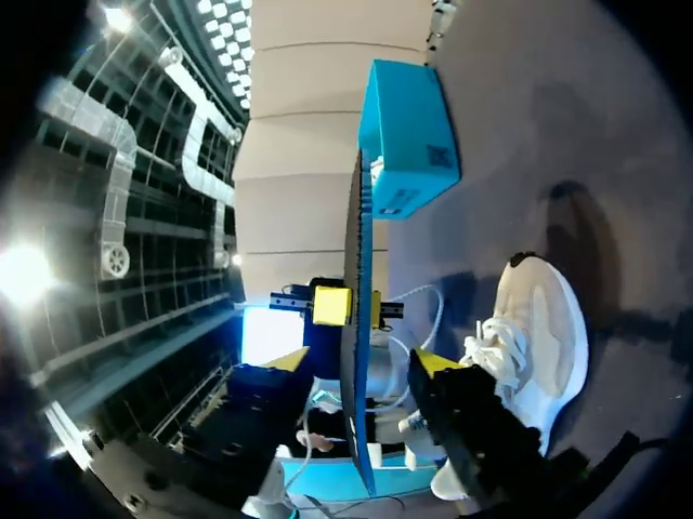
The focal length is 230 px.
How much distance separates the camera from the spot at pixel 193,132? I'd estimate 3.64 meters.
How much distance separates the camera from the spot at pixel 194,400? I'd estimate 4.29 meters.
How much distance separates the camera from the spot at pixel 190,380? I'd estimate 4.31 meters.
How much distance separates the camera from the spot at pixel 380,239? I'd estimate 1.98 meters.
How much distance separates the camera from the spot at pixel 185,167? I'd estimate 3.78 meters.
